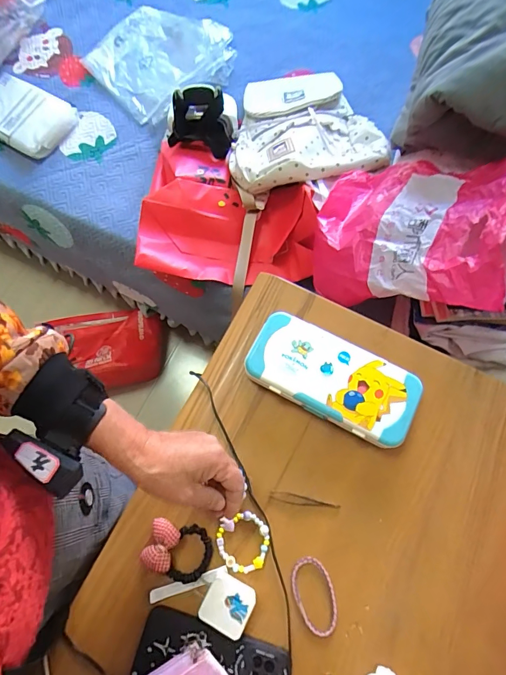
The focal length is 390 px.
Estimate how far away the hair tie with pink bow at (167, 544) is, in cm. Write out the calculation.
Edge pixels: (145, 546), (208, 570)
Real size ≈ 7.6 cm
Size in the image = √((208 − 145)² + (570 − 546)²) = 67 px
Depth = focal length × real size ÷ size in the image = 390 × 7.6 ÷ 67 = 44.2 cm
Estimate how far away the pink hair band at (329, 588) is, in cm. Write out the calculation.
Edge pixels: (302, 558), (328, 637)
Real size ≈ 9.4 cm
Size in the image = √((328 − 302)² + (637 − 558)²) = 83 px
Depth = focal length × real size ÷ size in the image = 390 × 9.4 ÷ 83 = 44.2 cm
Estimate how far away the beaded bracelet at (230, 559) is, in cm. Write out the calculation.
Edge pixels: (246, 510), (246, 574)
Real size ≈ 7.5 cm
Size in the image = 574 − 510 = 64 px
Depth = focal length × real size ÷ size in the image = 390 × 7.5 ÷ 64 = 45.7 cm
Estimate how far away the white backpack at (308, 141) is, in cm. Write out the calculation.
Edge pixels: (231, 178), (378, 128)
Real size ≈ 33.8 cm
Size in the image = √((378 − 231)² + (178 − 128)²) = 155 px
Depth = focal length × real size ÷ size in the image = 390 × 33.8 ÷ 155 = 85.0 cm
